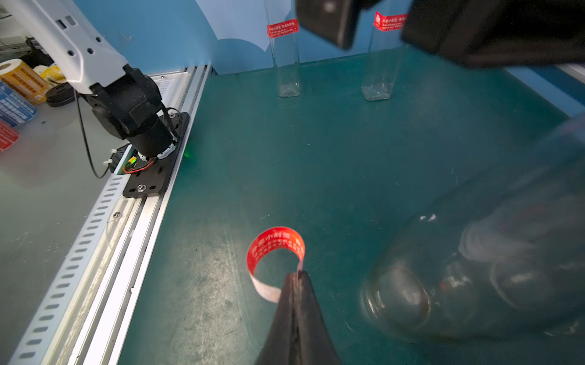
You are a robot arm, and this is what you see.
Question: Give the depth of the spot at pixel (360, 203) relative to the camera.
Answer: Depth: 31.5cm.

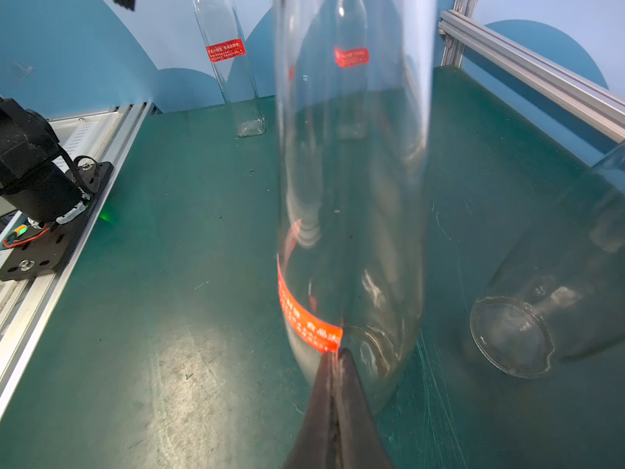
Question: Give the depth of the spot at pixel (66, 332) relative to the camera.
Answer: Depth: 30.8cm.

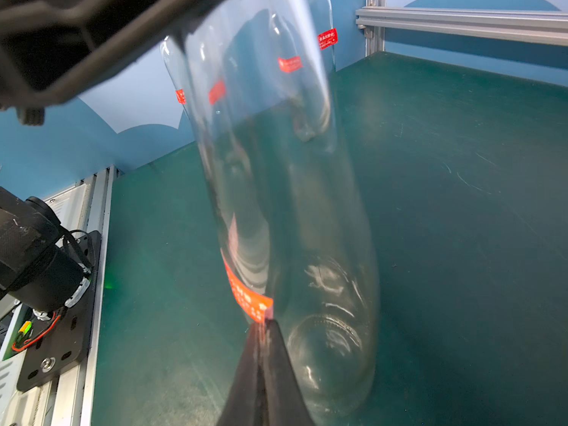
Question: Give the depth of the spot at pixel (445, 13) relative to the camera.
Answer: Depth: 49.7cm.

